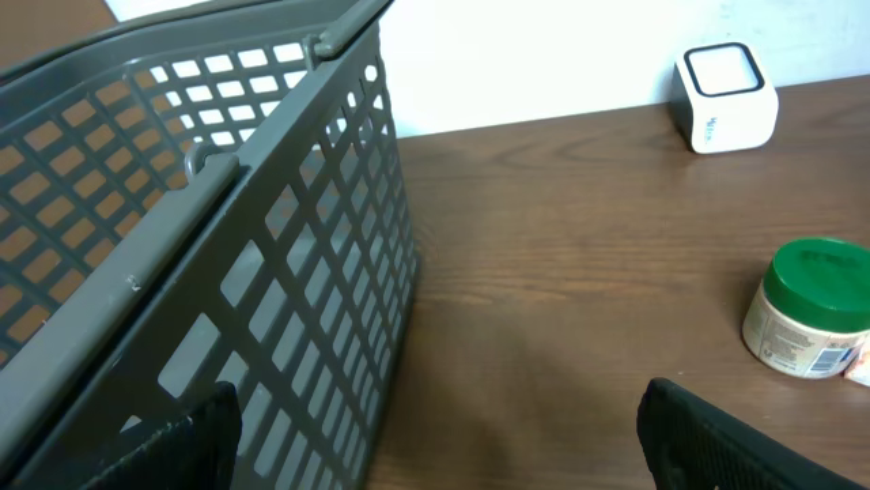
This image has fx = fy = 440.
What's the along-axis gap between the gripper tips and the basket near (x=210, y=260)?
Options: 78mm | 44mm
44mm
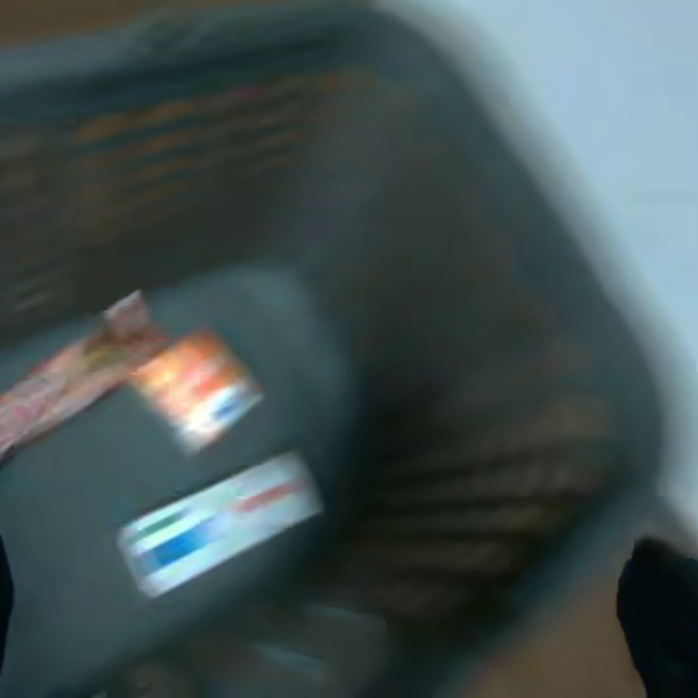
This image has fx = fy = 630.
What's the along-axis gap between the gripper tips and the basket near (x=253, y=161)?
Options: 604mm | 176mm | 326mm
326mm
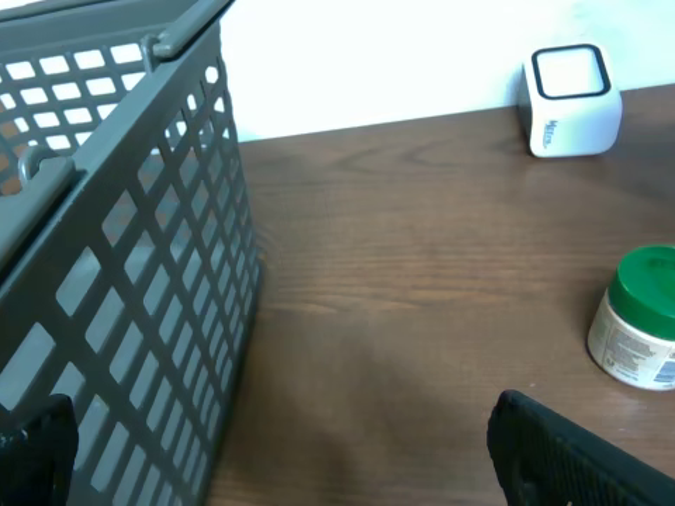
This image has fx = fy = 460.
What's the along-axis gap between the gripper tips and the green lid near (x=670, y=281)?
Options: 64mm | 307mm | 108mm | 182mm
182mm
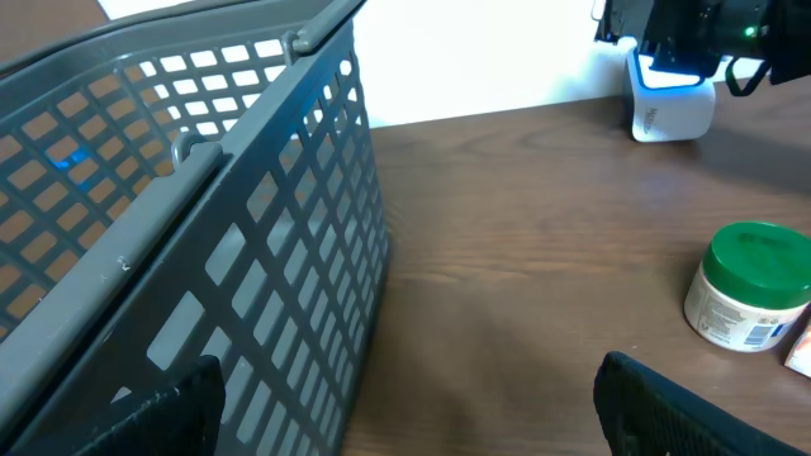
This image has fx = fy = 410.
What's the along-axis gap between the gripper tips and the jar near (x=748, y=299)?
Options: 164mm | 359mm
164mm
